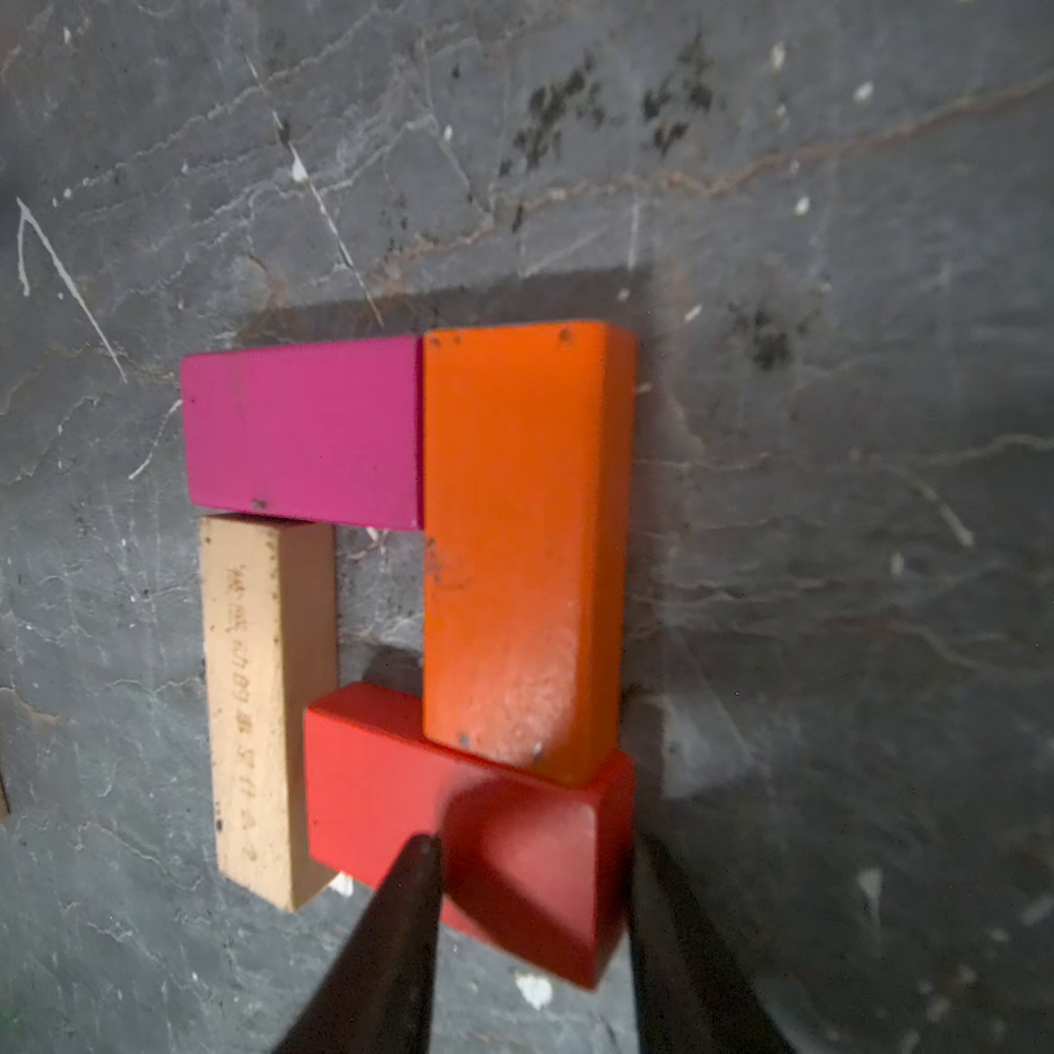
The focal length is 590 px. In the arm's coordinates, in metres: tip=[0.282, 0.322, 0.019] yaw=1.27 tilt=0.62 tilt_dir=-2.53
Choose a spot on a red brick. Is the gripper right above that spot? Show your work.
Red brick: at (367, 775)
Going straight down, the gripper lands at: (544, 865)
Error right in the image ≈ -0.032 m
Error up in the image ≈ 0.009 m
Image right, in the arm's axes = (cos(yaw), sin(yaw)) = (cos(1.27), sin(1.27)) = (0.296, 0.955)
Image up, in the arm's axes = (-sin(yaw), cos(yaw)) = (-0.955, 0.296)
Move = error right × image right + error up × image up = -0.032 × (0.296, 0.955) + 0.009 × (-0.955, 0.296) = (-0.018, -0.028) m
Goal = tip + move = (0.282, 0.322) + (-0.018, -0.028) = (0.264, 0.294) m
Length of the move = √((-0.018)² + (-0.028)²) = 0.033 m
Lined up (within 0.02 m)? 0.033 ≥ 0.02, so no
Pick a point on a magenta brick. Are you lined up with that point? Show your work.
Magenta brick: at (303, 429)
Going straight down, the gripper lands at: (544, 865)
Error right in the image ≈ -0.043 m
Error up in the image ≈ 0.065 m
Image right, in the arm's axes = (cos(yaw), sin(yaw)) = (cos(1.27), sin(1.27)) = (0.296, 0.955)
Image up, in the arm's axes = (-sin(yaw), cos(yaw)) = (-0.955, 0.296)
Move = error right × image right + error up × image up = -0.043 × (0.296, 0.955) + 0.065 × (-0.955, 0.296) = (-0.075, -0.022) m
Goal = tip + move = (0.282, 0.322) + (-0.075, -0.022) = (0.207, 0.300) m
Length of the move = √((-0.075)² + (-0.022)²) = 0.078 m
Lined up (within 0.02 m)? 0.078 ≥ 0.02, so no
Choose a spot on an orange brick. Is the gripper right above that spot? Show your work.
Orange brick: at (517, 547)
Going straight down, the gripper lands at: (544, 865)
Error right in the image ≈ -0.002 m
Error up in the image ≈ 0.049 m
Image right, in the arm's axes = (cos(yaw), sin(yaw)) = (cos(1.27), sin(1.27)) = (0.296, 0.955)
Image up, in the arm's axes = (-sin(yaw), cos(yaw)) = (-0.955, 0.296)
Move = error right × image right + error up × image up = -0.002 × (0.296, 0.955) + 0.049 × (-0.955, 0.296) = (-0.047, 0.013) m
Goal = tip + move = (0.282, 0.322) + (-0.047, 0.013) = (0.235, 0.335) m
Length of the move = √((-0.047)² + 0.013²) = 0.049 m
Lined up (within 0.02 m)? 0.049 ≥ 0.02, so no
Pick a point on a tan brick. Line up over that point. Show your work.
Tan brick: at (268, 702)
Going straight down, the gripper lands at: (544, 865)
Error right in the image ≈ -0.058 m
Error up in the image ≈ 0.016 m
Image right, in the arm's axes = (cos(yaw), sin(yaw)) = (cos(1.27), sin(1.27)) = (0.296, 0.955)
Image up, in the arm's axes = (-sin(yaw), cos(yaw)) = (-0.955, 0.296)
Move = error right × image right + error up × image up = -0.058 × (0.296, 0.955) + 0.016 × (-0.955, 0.296) = (-0.032, -0.051) m
Goal = tip + move = (0.282, 0.322) + (-0.032, -0.051) = (0.250, 0.271) m
Length of the move = √((-0.032)² + (-0.051)²) = 0.060 m
Lined up before the move (within 0.02 m)? 0.060 ≥ 0.02, so no
